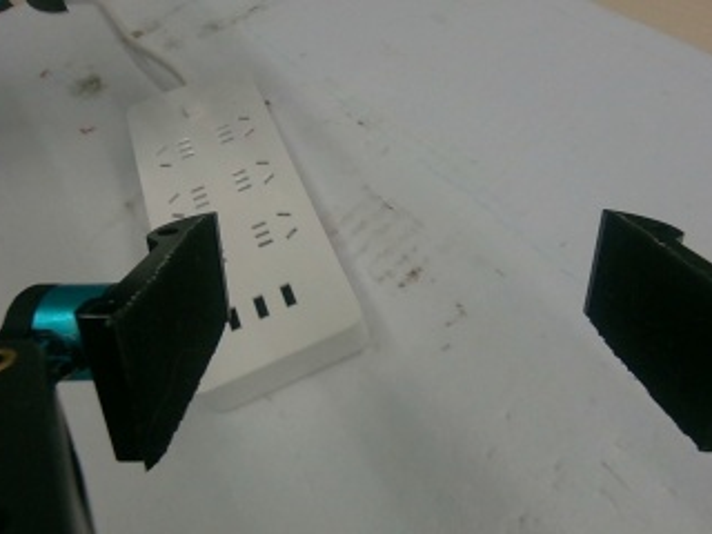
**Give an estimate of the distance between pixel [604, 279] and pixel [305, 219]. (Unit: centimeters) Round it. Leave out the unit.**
17

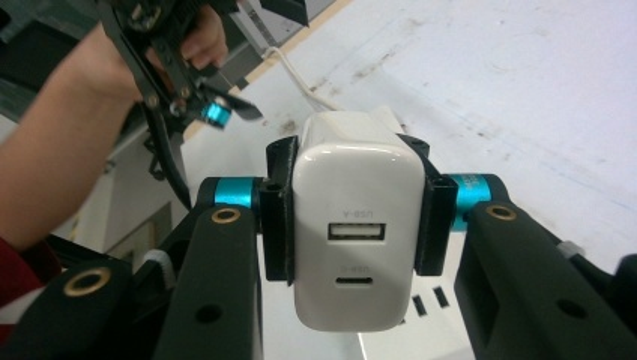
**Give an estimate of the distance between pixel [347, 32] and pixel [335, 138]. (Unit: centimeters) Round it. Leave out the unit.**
46

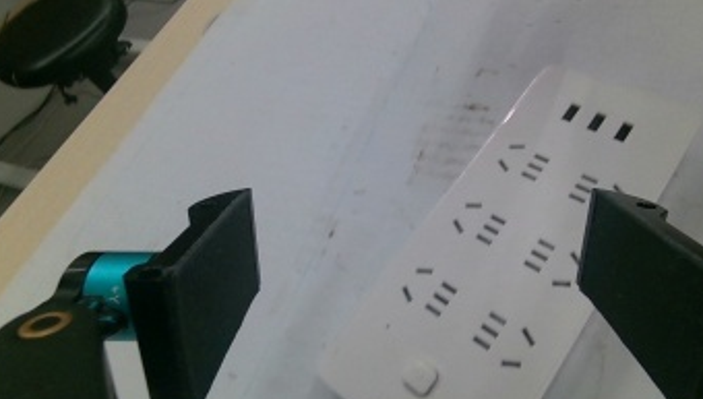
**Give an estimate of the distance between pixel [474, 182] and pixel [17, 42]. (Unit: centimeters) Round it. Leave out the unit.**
131

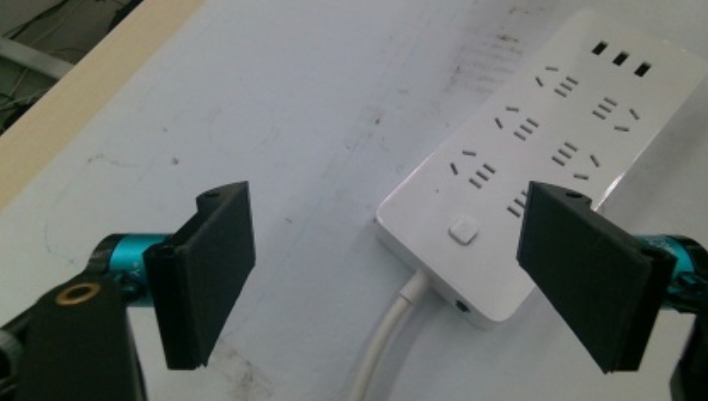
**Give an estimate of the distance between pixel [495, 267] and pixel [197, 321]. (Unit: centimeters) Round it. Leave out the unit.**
15

